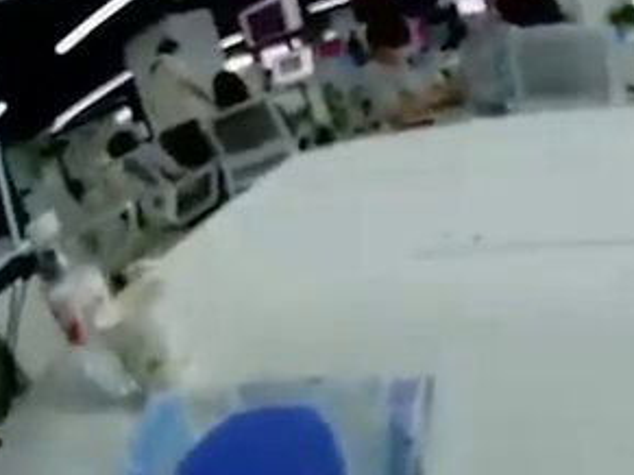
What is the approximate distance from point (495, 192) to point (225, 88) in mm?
2276

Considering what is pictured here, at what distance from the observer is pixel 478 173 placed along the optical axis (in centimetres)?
61.1

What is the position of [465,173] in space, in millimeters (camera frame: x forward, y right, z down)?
(621, 202, -94)

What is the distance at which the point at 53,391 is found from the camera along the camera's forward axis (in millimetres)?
458

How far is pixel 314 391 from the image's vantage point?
0.287 m

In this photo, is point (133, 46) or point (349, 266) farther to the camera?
point (133, 46)

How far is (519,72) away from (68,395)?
1953 mm

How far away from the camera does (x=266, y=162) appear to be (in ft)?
8.788

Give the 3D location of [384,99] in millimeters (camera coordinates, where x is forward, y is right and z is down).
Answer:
(2273, 320, -712)

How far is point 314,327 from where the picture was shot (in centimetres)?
38.3

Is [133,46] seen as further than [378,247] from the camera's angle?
Yes

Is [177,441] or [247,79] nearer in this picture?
[177,441]

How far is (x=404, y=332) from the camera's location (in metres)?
0.334

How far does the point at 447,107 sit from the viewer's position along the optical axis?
2.184m

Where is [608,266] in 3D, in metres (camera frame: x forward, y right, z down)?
(0.319, 0.232, 0.015)

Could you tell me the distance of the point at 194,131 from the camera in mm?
3029

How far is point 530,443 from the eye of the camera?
0.204 m

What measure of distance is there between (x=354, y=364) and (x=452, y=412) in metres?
0.091

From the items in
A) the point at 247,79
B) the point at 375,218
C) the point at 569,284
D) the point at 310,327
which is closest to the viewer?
the point at 569,284

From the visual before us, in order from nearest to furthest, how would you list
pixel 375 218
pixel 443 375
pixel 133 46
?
pixel 443 375
pixel 375 218
pixel 133 46

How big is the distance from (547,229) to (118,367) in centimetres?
41.9

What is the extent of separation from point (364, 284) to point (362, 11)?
3108 millimetres

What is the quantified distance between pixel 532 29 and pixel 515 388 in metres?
1.896
